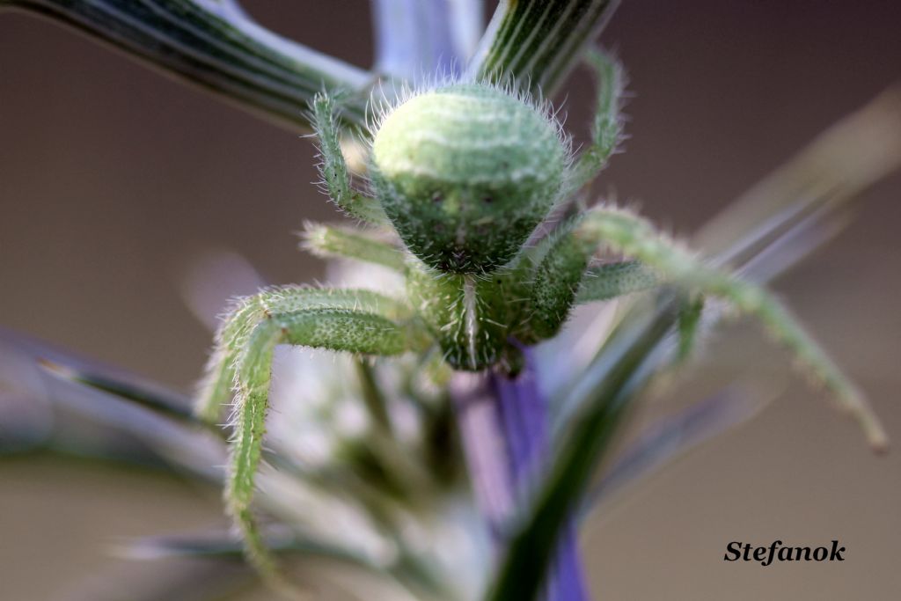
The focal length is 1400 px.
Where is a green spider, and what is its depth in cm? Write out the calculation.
Location: (467, 258)
Edges: (224, 323), (765, 290)
Size in pixels = sqrt((765 - 224)^2 + (323 - 290)^2) = 542 px
Actual size ≈ 1.4 cm
Distance from the camera = focal length * actual size / size in pixels = 1400 * 1.4 / 542 = 3.6 cm
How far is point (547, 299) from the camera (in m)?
0.035
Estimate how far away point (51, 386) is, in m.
0.038
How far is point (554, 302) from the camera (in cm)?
3.5
